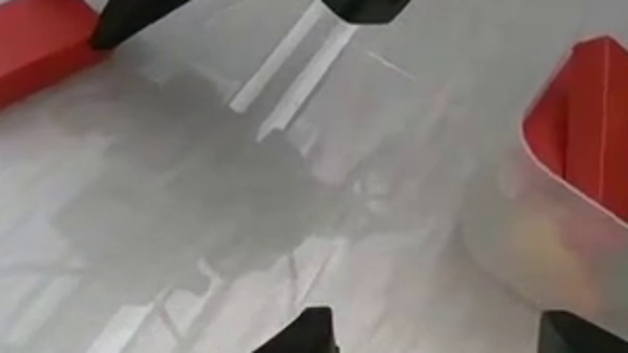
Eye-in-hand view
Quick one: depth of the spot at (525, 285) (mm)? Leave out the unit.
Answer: 253
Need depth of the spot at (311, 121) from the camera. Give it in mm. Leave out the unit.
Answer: 284
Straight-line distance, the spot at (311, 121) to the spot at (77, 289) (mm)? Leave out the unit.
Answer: 115
